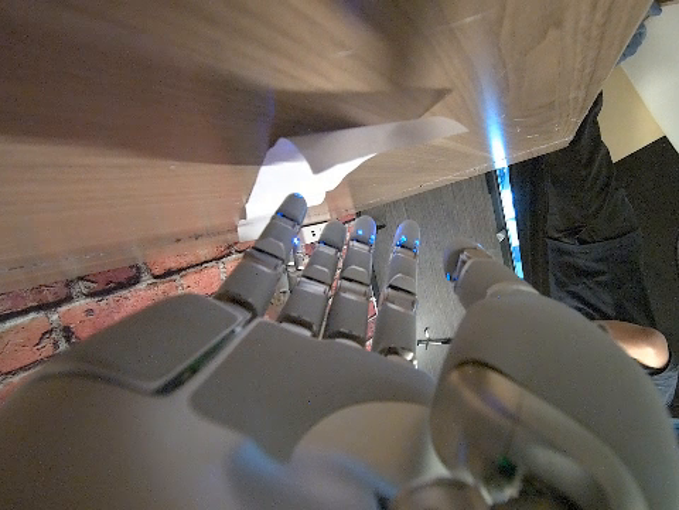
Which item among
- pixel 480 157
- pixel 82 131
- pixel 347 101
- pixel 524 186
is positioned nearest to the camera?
pixel 82 131

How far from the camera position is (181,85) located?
0.092m

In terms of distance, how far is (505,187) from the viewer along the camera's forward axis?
179.0 cm

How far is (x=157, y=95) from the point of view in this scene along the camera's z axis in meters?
0.095

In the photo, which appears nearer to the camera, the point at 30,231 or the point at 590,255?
the point at 30,231

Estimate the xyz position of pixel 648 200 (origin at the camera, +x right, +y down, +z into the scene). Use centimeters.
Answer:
(157.1, -25.9, 139.3)

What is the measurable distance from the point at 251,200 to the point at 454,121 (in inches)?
6.76

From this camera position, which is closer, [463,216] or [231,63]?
[231,63]

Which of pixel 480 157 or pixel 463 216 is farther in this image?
pixel 463 216

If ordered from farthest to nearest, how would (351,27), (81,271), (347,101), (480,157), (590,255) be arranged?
(590,255) > (81,271) > (480,157) > (347,101) > (351,27)

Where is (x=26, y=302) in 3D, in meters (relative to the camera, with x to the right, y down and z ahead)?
(-0.455, 0.066, 0.537)

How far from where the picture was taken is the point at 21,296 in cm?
53.5

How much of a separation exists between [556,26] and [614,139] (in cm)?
194.8

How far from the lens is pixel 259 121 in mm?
127

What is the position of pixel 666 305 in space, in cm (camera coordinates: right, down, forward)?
(173.0, 24.4, 141.8)

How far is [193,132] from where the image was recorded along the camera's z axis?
0.123 metres

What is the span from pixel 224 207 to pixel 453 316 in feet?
7.040

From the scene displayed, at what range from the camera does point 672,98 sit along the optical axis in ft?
4.108

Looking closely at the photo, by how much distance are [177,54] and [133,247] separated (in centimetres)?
38.8

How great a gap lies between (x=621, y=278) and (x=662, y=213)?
0.760 meters

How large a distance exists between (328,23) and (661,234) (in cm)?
209.5

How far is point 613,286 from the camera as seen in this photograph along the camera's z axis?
1004 mm

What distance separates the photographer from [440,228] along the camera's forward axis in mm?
2098
